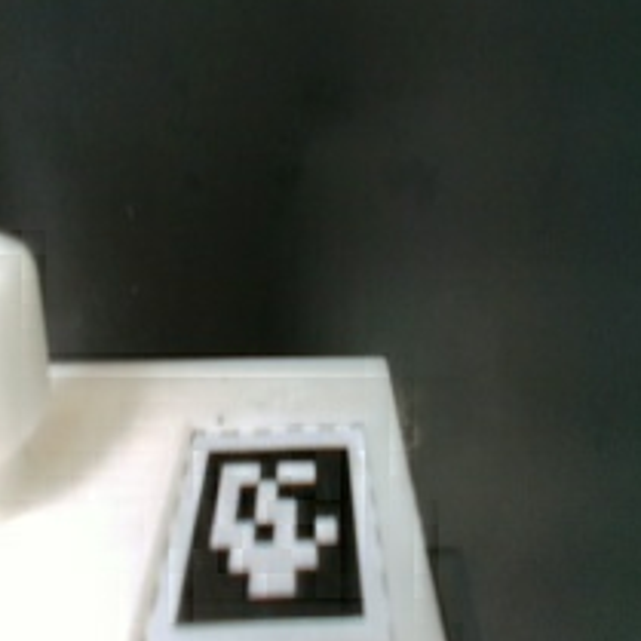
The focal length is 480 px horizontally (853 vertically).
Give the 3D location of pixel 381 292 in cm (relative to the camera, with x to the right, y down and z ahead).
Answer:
(1.7, -0.4, 13.0)

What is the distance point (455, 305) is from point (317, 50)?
0.174ft

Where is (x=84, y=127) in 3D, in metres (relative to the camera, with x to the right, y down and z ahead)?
(-0.057, -0.026, 0.118)

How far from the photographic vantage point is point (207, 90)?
11.7 centimetres

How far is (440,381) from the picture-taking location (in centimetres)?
13.7

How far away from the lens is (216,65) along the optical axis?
0.379 feet

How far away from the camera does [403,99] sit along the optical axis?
0.388ft

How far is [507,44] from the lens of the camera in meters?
0.116

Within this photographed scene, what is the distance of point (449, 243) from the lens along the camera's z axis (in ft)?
0.418

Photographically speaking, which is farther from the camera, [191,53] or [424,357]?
[424,357]

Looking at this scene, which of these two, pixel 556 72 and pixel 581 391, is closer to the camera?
pixel 556 72

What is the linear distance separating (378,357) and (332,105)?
0.041 meters

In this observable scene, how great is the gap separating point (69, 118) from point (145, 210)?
2.1cm

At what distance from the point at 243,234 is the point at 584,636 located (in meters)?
0.134

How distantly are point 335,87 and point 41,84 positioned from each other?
0.229 ft

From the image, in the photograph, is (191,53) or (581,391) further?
(581,391)

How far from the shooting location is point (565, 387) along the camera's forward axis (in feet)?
0.455

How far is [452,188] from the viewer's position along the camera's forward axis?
0.124m

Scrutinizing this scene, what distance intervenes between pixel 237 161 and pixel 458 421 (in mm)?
75

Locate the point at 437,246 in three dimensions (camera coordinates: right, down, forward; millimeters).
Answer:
(31, -11, 128)

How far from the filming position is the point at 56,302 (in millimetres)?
129
